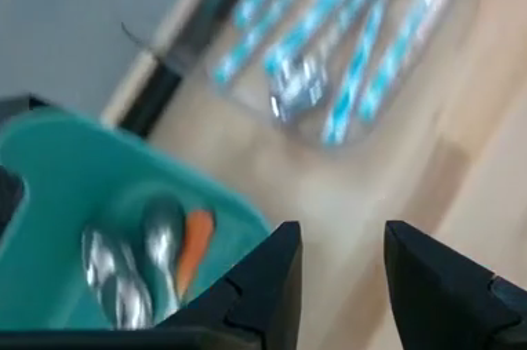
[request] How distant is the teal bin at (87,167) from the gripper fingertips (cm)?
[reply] 24.1
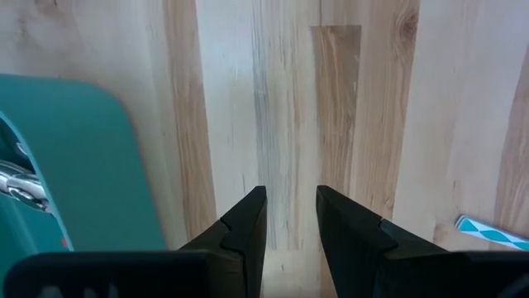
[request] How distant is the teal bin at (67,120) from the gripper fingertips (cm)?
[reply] 14.2
